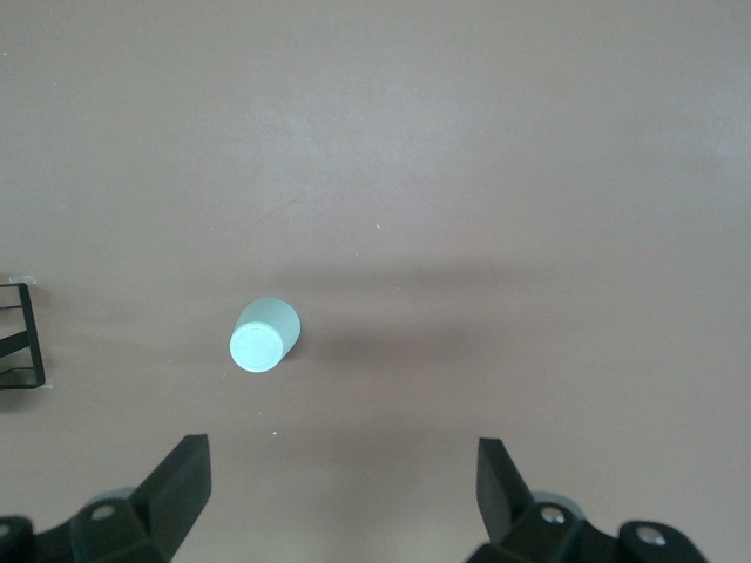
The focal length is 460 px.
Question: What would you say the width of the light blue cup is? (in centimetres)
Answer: 6 centimetres.

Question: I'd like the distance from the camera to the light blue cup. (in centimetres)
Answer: 48 centimetres.

